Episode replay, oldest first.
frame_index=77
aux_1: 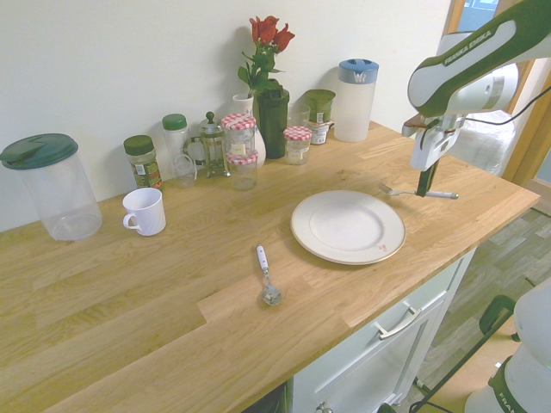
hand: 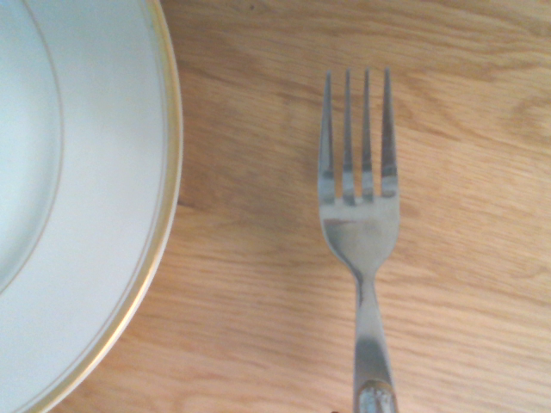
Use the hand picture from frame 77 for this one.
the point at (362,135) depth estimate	18.5 centimeters.
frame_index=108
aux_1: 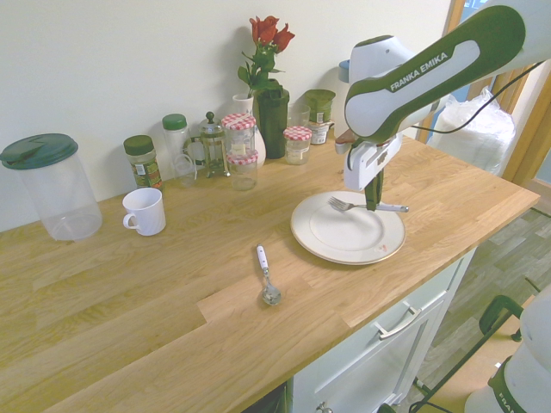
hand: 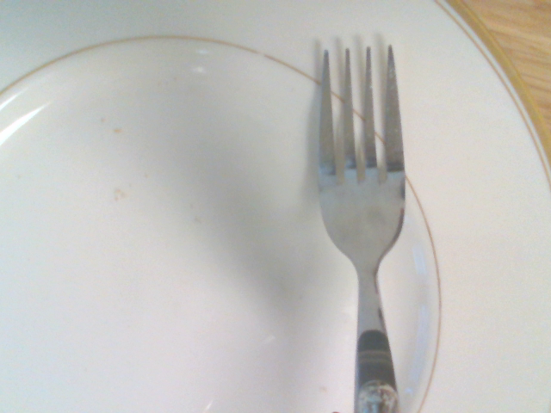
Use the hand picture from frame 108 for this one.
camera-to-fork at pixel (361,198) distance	16.6 centimeters.
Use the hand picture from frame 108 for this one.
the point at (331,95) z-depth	16.6 centimeters.
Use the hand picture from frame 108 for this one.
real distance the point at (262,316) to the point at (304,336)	1.6 centimeters.
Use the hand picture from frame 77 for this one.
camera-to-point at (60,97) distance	18.5 centimeters.
